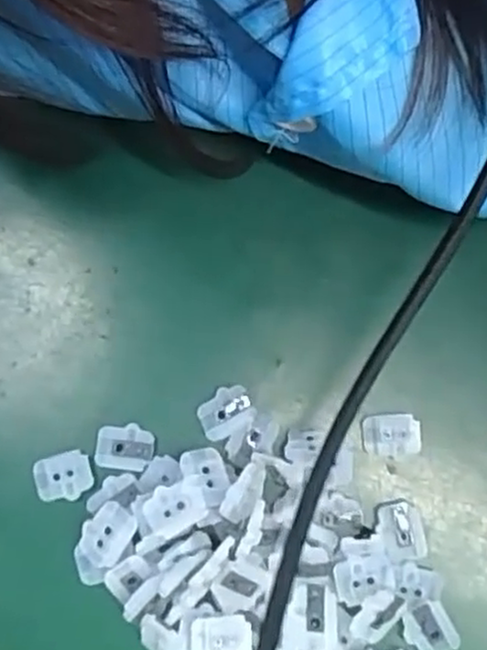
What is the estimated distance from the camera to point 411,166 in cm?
23.9

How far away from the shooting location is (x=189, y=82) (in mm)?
239

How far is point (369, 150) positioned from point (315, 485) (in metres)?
0.11

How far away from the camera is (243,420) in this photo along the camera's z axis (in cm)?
27.4

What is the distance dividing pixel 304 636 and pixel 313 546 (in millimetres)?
30

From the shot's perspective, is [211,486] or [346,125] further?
[211,486]

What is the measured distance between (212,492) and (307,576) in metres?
0.04

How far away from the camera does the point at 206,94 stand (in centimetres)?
24.4

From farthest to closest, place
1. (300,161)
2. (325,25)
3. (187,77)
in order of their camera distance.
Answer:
(300,161), (187,77), (325,25)

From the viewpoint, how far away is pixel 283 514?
265mm

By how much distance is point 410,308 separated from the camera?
23.4 cm

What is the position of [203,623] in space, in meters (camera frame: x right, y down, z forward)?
(-0.014, 0.105, 0.259)

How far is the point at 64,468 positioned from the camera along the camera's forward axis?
0.27 meters

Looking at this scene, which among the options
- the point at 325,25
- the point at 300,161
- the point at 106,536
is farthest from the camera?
the point at 300,161

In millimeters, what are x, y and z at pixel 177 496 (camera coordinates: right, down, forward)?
(-24, 61, 259)

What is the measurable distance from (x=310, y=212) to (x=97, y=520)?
147 mm

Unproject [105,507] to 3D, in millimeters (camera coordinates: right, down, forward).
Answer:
(-51, 67, 267)

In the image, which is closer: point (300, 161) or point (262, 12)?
point (262, 12)

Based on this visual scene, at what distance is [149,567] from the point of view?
0.865 ft

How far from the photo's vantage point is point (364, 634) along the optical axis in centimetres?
26.3

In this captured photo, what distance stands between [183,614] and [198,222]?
0.15 metres

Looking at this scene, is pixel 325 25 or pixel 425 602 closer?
pixel 325 25

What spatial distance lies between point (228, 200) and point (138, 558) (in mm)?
145
